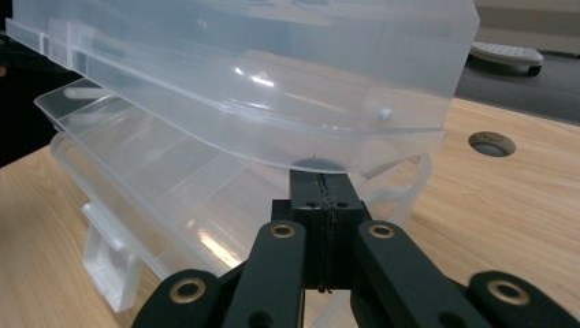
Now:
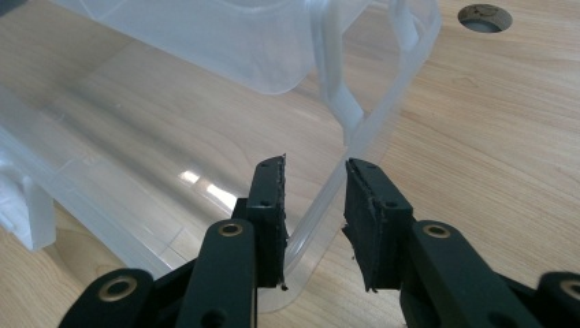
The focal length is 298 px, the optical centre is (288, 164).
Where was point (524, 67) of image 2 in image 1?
[527, 189]
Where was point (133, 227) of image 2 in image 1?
hidden
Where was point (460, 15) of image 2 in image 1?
[471, 139]
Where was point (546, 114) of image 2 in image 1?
[548, 233]
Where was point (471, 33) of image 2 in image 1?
[479, 155]
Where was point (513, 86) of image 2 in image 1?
[517, 205]
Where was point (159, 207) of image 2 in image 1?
hidden
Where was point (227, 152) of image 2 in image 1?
hidden
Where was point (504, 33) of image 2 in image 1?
[508, 158]
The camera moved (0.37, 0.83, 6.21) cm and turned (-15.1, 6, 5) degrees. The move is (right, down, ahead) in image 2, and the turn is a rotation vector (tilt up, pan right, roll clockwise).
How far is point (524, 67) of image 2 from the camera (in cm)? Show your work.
Same point in image 1: (527, 189)
Lens distortion: small
Without the rotation = (527, 189) rotated by (15.1, -6, -5) degrees = (482, 92)
Parallax in x = 482 − 524 = -42 px
Pixels from centre = 482 − 288 = 194 px
Depth = (focal length × move right − pixels from centre × move ahead) / parallax = (298 × 0.37 − 194 × 6.21) / (-42) = (110.26 − 1204.74) / (-42) = -1094.48 / (-42) = 26.1 cm
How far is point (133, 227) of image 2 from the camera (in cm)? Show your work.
Same point in image 1: hidden, so can't triangulate
Depth by eye ≈ 21.2 cm
